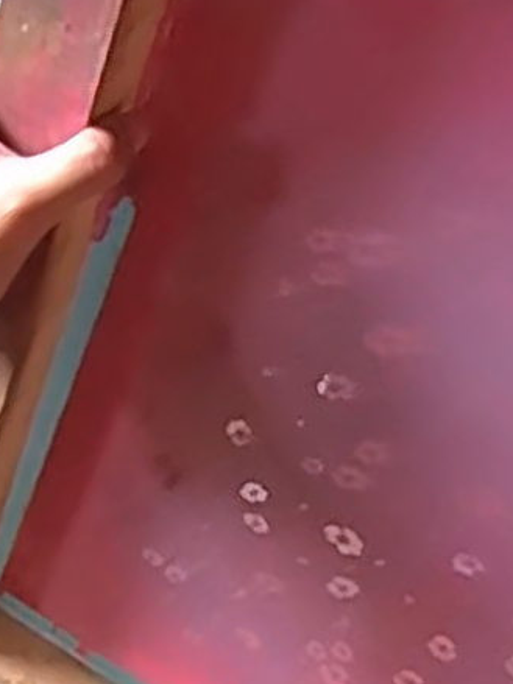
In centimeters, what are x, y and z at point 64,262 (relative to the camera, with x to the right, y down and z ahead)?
(-6.5, -2.7, 38.0)

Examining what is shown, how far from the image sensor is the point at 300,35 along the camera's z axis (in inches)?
12.69

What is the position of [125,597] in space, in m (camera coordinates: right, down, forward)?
(-0.059, 0.115, 0.502)

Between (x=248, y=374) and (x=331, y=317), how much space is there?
45 millimetres

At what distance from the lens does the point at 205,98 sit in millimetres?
347

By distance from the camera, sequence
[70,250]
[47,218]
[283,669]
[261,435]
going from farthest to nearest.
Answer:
1. [283,669]
2. [261,435]
3. [70,250]
4. [47,218]

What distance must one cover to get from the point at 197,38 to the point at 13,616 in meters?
0.326

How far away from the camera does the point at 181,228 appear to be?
1.241ft

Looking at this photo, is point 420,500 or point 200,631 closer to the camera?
point 420,500

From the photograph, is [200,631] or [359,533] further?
[200,631]

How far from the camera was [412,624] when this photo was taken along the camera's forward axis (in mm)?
438

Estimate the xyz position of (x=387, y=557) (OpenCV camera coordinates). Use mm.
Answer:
(48, 80, 423)

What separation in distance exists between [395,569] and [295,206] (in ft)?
0.493

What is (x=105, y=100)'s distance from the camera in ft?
1.088

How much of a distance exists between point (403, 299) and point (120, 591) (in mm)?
220

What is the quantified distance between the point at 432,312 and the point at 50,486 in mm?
211

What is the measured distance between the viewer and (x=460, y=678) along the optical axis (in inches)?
17.35

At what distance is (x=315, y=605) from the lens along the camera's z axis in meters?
0.452

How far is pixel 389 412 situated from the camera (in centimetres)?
38.4

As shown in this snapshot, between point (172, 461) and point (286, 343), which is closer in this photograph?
point (286, 343)

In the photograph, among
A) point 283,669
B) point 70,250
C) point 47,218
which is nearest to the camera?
point 47,218

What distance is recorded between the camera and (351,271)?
0.358 meters

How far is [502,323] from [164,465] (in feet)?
0.531
